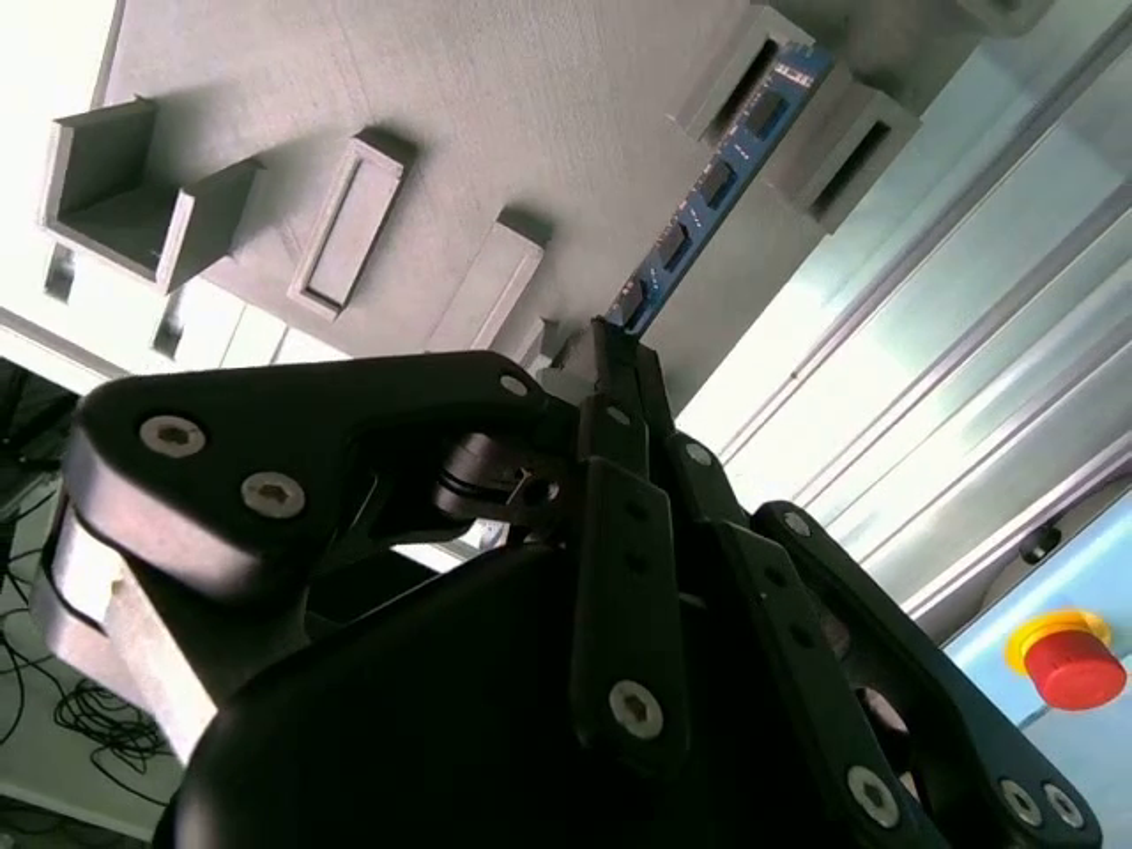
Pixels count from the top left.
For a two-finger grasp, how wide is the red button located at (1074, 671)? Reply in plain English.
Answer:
From the image, the width of the red button located at (1074, 671) is estimated at 2.7 cm.
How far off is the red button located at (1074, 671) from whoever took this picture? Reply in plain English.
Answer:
The distance from the camera to the red button located at (1074, 671) comes out to 24.3 cm.
